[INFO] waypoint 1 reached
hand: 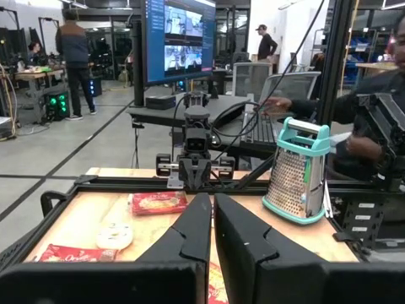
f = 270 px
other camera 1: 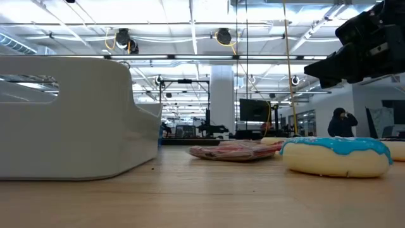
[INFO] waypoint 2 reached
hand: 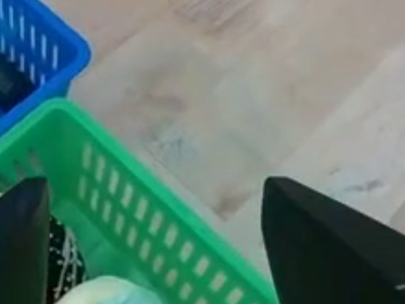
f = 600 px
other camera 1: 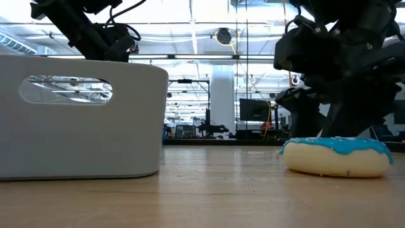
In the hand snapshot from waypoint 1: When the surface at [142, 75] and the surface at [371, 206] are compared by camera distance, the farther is the surface at [142, 75].
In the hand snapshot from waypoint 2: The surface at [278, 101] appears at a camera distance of 28.7 centimeters.
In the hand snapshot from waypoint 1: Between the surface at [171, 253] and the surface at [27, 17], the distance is 597.2 centimeters.
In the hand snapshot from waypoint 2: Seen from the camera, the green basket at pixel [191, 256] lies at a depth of 20.7 centimeters.
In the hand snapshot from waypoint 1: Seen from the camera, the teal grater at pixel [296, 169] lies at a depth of 69.2 centimeters.
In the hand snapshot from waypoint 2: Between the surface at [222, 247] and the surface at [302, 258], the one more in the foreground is the surface at [302, 258].
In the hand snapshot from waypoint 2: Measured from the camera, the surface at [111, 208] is 22.6 centimeters away.
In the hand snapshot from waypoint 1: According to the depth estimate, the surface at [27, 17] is 459.6 centimeters from the camera.
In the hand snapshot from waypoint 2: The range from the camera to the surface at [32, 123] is 20.2 centimeters.
